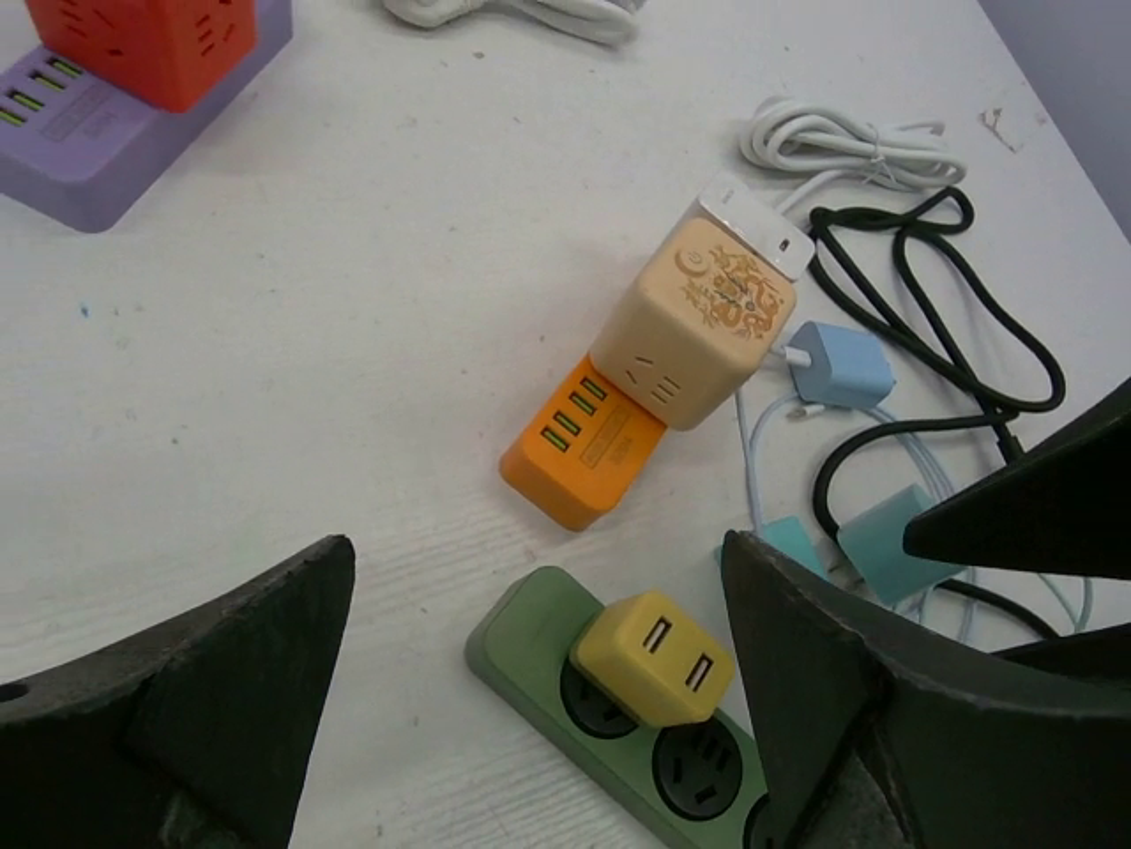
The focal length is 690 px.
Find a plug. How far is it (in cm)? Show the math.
Location: (645, 653)
Edges: (601, 614), (713, 711)
Span in pixels = √((713 - 601)² + (711 - 614)²) = 148 px
Real span ≈ 4.7 cm
Depth = focal length × real span / span in pixels = 690 × 4.7 / 148 = 21.9 cm
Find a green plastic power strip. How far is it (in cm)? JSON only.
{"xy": [520, 646], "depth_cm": 24.6}
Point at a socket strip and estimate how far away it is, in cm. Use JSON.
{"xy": [83, 149], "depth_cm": 25.8}
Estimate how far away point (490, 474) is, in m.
0.299
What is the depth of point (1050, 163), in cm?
58.1
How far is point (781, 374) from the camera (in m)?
0.381
